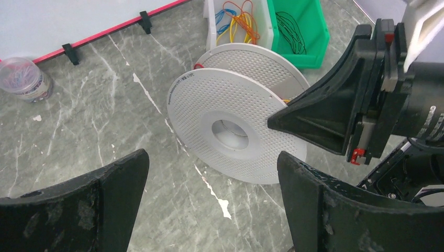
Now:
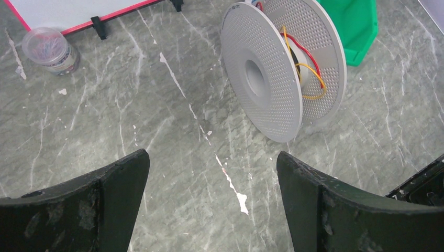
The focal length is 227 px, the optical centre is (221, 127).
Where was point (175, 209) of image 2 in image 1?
[159, 222]
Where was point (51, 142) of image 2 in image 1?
[27, 169]
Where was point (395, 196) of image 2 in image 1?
[364, 185]
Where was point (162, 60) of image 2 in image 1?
[135, 80]
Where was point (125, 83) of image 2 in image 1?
[101, 104]
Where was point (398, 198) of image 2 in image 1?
[367, 186]
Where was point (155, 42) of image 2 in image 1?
[127, 64]
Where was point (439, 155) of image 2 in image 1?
[397, 144]
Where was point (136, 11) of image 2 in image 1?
[107, 36]
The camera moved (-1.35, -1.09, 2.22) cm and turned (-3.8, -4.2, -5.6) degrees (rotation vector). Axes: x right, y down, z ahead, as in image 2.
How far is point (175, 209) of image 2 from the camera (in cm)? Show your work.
In image 1: (159, 222)
Lens distortion: small
Corrected for the turn = (159, 222) rotated by (3.8, 4.2, 5.6) degrees = (170, 198)
Shift in y = 198 − 209 = -11 px
Pixels from centre = 198 − 127 = 71 px
Depth = (focal length × move down − pixels from centre × move ahead) / shift = (227 × (-1.09) − 71 × 2.22) / (-11) = (-247.43 − 157.62) / (-11) = -405.05 / (-11) = 36.8 cm
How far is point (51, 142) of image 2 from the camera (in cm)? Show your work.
In image 1: (27, 169)
Lens distortion: small
Corrected for the turn = (27, 169) rotated by (3.8, 4.2, 5.6) degrees = (53, 135)
Shift in y = 135 − 142 = -7 px, too small to triangulate
Depth ≈ 36.4 cm
